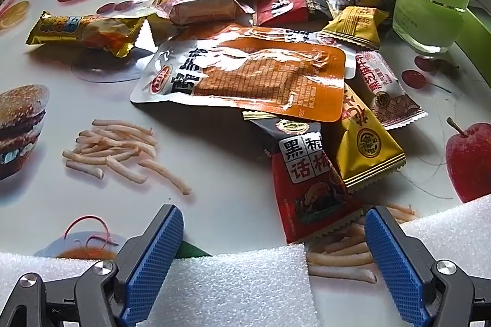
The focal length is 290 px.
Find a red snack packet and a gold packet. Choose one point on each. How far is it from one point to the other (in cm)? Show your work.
Red snack packet: pixel (313, 200), depth ≈ 11.8 cm
Gold packet: pixel (362, 150), depth ≈ 13.1 cm
Difference in the image plane ≈ 3.3 cm
Depth difference = 13.1 - 11.8 = 1.3 cm
Total distance = √(difference in the image plane² + depth difference²) = √(3.3² + 1.3²) = 3.5 cm
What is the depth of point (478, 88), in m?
0.187
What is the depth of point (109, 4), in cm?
22.6
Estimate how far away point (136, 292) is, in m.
0.067
